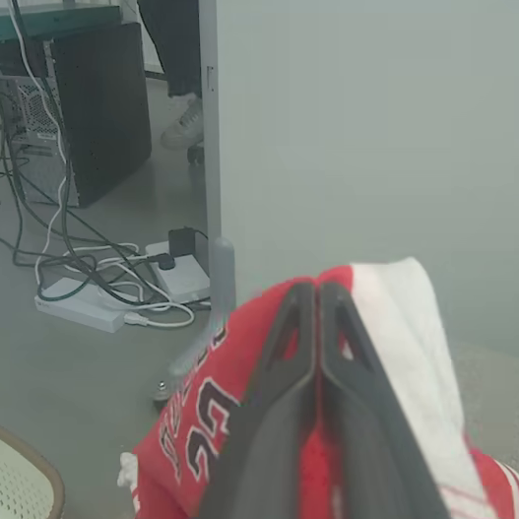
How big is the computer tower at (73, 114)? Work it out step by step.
Actual span: about 46.2 cm
Opposite edges: (62, 34), (87, 205)
Span in the image = sqrt((87 - 62)^2 + (205 - 34)^2) = 173 px
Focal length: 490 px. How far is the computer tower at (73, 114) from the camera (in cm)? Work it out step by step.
Depth = focal length * actual span / span in the image = 490 * 46.2 / 173 = 130.9 cm
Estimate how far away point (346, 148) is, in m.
0.643
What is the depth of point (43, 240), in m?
1.242
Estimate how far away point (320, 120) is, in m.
0.639
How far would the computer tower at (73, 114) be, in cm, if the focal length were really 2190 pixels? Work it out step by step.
Depth = focal length * actual span / span in the image = 2190 * 46.2 / 173 = 584.8 cm
